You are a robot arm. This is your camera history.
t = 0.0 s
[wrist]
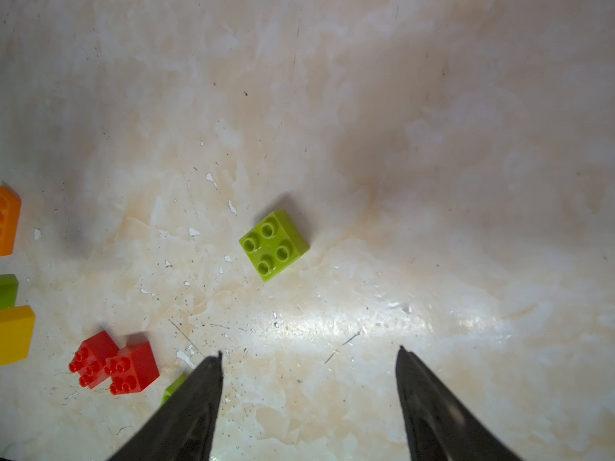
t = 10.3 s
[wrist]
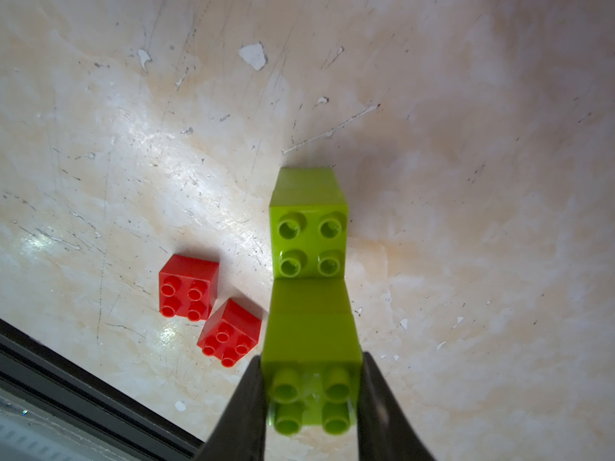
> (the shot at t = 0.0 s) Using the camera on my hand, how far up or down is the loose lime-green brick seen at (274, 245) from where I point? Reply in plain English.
On the wrist cam picture, the loose lime-green brick seen at (274, 245) is away from where the fingers aim, vertically, by 0.3 cm up.
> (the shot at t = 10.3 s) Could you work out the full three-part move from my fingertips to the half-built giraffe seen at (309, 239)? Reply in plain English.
The gripper-frame move from the fingertips to the half-built giraffe seen at (309, 239) is 0.0 cm to the left, 3.5 cm up and 2.9 cm forward.
